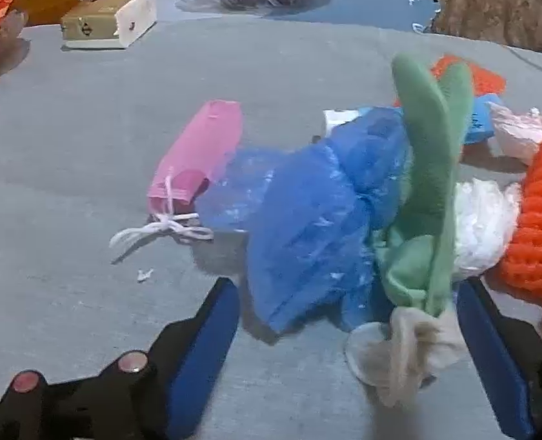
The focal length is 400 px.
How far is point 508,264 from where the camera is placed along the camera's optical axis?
0.550ft

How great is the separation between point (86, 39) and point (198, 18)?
0.528 ft

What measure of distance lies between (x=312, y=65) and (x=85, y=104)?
0.750 feet

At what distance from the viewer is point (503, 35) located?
170.3cm

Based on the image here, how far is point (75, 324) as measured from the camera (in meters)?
0.175

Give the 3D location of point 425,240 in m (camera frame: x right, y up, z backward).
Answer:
(0.058, -0.008, -0.142)

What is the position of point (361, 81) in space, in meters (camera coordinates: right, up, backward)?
(0.080, 0.127, -0.341)

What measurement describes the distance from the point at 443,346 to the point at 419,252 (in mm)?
37

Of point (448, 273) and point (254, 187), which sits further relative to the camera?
point (254, 187)

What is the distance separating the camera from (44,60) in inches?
18.11

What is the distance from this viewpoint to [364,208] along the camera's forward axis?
13.7 centimetres

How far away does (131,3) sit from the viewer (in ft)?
1.439

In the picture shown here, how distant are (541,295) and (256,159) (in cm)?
15.4

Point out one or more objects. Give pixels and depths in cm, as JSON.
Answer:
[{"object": "green rag", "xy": [427, 216], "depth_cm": 14.2}]

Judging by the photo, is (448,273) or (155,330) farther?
(155,330)

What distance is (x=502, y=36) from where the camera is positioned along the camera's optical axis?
5.613 feet

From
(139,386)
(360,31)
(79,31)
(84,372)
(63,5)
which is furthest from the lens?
(63,5)

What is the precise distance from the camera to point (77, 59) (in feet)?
1.462
